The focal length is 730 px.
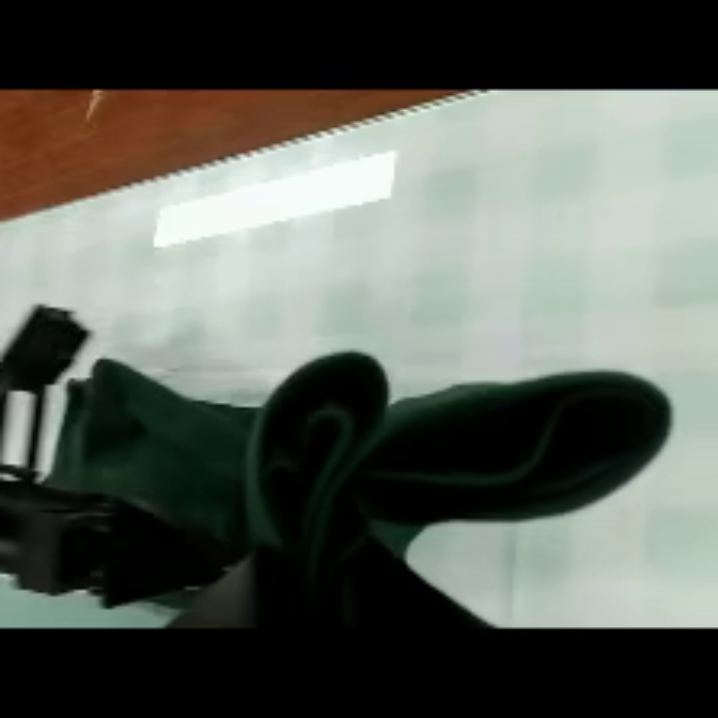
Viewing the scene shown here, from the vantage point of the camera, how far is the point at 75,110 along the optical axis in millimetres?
809

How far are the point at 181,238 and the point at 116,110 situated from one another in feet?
0.669

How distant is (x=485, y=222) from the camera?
492 mm

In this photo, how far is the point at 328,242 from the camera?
56.6 centimetres

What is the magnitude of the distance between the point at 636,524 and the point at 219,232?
41.3 cm

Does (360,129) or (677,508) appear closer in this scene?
(677,508)

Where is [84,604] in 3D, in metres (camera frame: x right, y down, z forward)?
(-0.191, 0.173, 0.620)

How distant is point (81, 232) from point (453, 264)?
0.428 metres

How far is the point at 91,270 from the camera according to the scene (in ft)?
2.399

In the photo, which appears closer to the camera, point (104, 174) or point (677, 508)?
point (677, 508)

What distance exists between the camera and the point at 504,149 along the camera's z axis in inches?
19.62

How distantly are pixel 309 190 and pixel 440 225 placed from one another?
13.0 centimetres

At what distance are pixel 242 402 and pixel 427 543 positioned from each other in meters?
0.195

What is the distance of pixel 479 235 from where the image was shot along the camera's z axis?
0.492 meters

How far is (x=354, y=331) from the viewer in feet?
1.737

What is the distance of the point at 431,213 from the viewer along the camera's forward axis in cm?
52.0

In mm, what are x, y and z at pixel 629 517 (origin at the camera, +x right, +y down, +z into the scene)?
(169, 63, 390)

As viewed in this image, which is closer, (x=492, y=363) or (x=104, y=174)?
(x=492, y=363)

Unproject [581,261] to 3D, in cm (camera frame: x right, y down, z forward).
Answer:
(16.4, -8.4, 44.7)

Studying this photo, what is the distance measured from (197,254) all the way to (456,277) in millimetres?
255

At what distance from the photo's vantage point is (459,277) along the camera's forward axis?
49.3 cm
